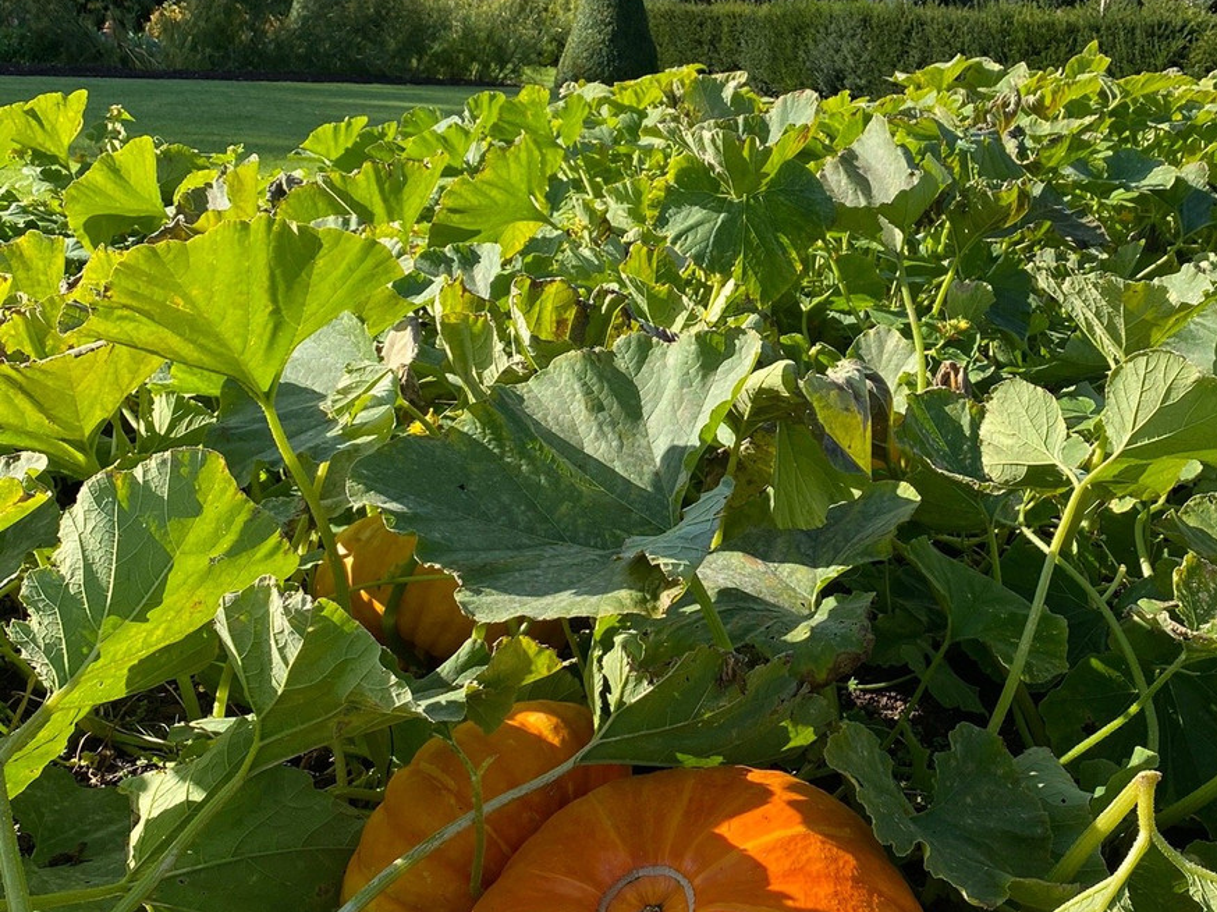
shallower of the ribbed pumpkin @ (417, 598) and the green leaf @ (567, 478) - The green leaf
